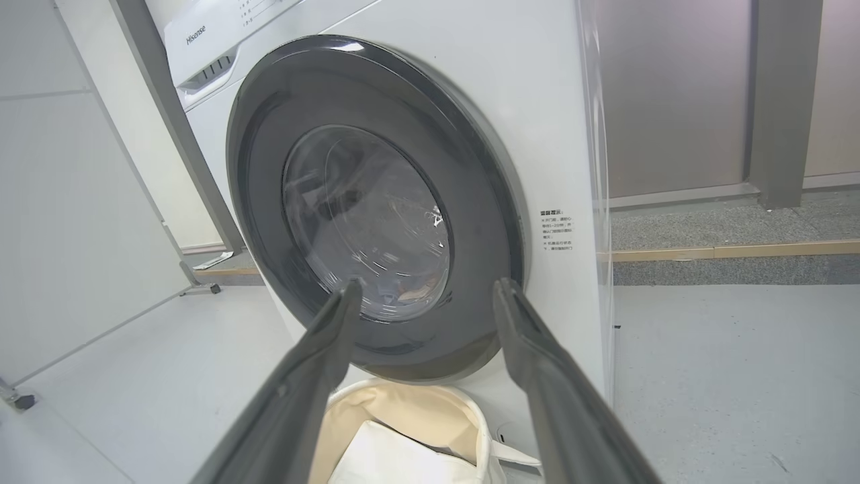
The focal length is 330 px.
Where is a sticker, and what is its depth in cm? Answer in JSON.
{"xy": [556, 222], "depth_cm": 35.0}
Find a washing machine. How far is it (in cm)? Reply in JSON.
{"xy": [395, 116], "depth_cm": 35.0}
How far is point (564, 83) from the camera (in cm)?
29.6
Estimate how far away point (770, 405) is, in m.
0.562
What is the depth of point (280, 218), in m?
0.566
